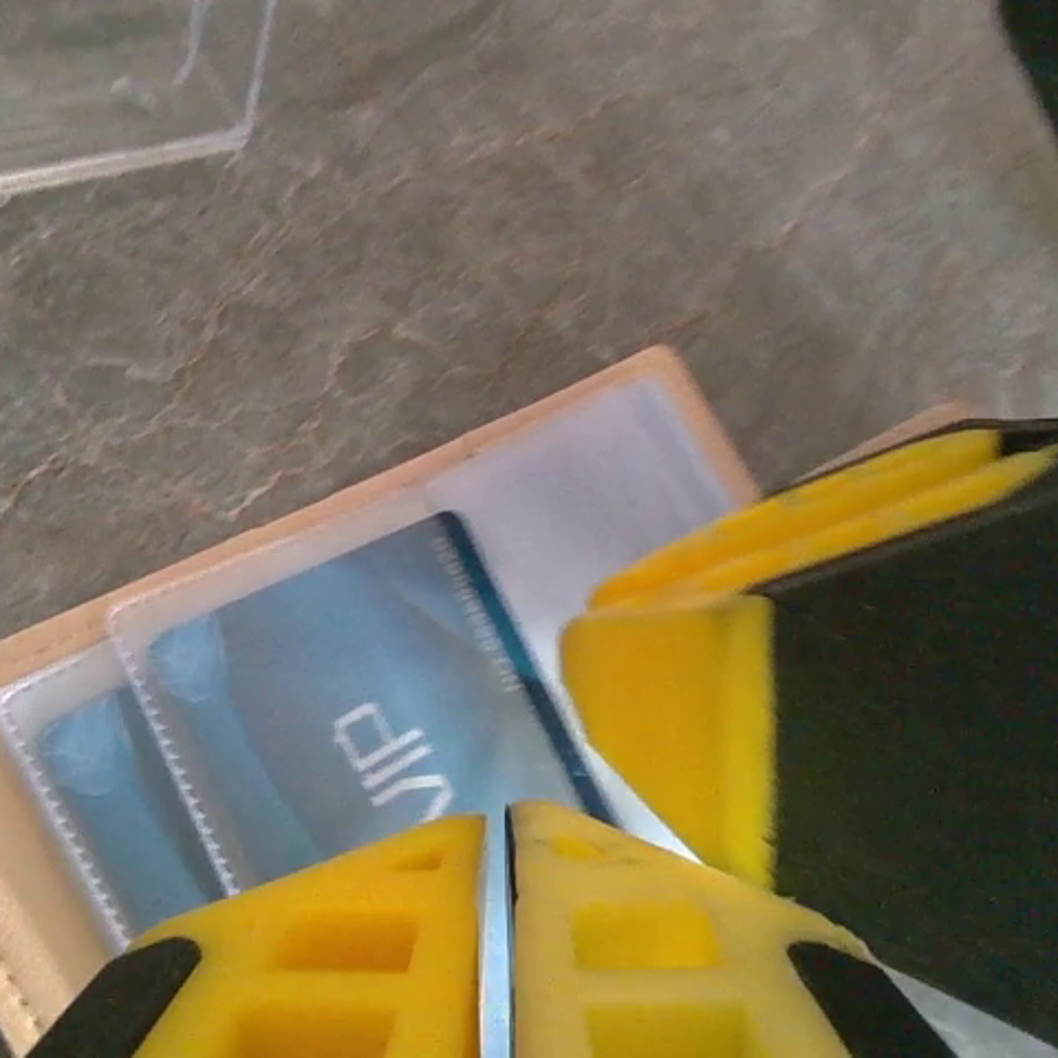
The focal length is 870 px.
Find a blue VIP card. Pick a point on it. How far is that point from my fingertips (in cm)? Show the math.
Where the fingertips would meet: at (496, 852), depth ≈ 9.4 cm
Blue VIP card: at (360, 699), depth ≈ 13.8 cm
Ahead = object depth − fingertip depth = 13.8 − 9.4 = 4.4 cm
Right of the fingertips ≈ -2.1 cm
Down from the fingertips ≈ -0.8 cm
Distance = √(ahead² + right² + down²) = √(4.4² + (-2.1)² + (-0.8)²) = 4.9 cm
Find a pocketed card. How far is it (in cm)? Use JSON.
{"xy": [78, 737], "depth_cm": 11.7}
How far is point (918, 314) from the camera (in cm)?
26.1
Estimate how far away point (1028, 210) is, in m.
0.33
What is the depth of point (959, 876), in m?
0.09
